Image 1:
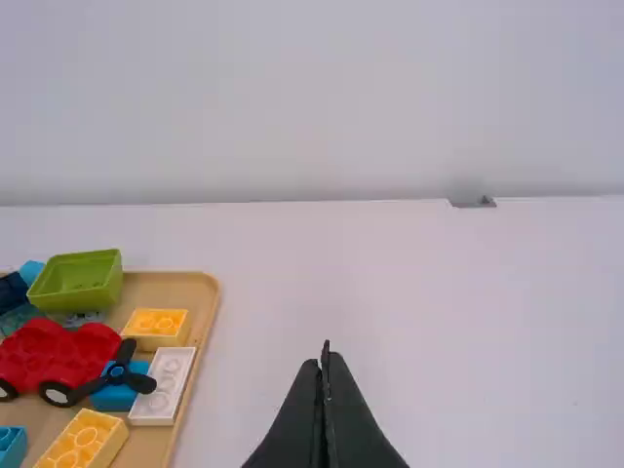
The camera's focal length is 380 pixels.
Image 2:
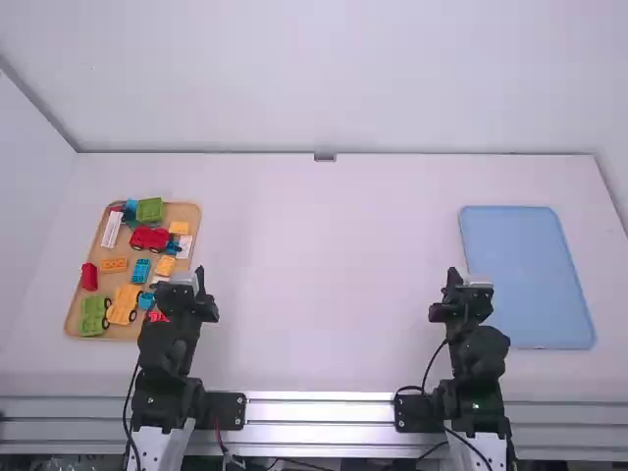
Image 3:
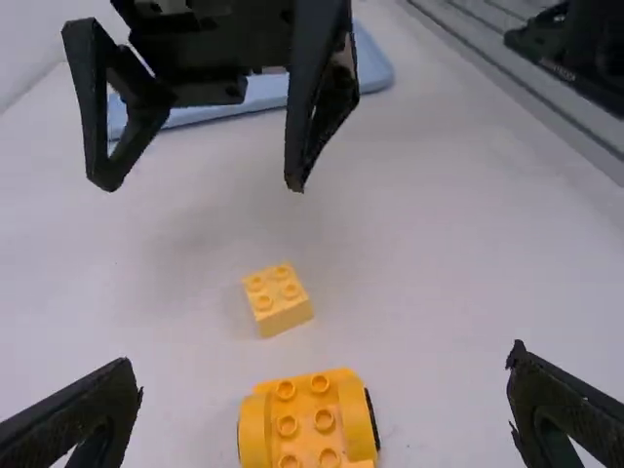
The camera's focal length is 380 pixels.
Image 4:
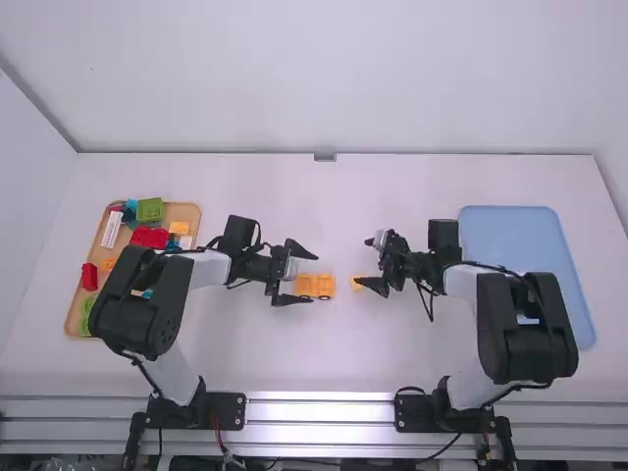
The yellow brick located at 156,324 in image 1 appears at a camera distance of 328 mm.
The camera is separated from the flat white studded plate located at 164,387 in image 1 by 286 mm.
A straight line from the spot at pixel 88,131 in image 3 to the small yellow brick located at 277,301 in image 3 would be 127 mm long.
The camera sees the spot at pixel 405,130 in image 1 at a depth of 545 mm.
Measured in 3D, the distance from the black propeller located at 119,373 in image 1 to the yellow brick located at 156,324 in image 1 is 56 mm.
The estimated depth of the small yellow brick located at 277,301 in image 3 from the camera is 217 mm.
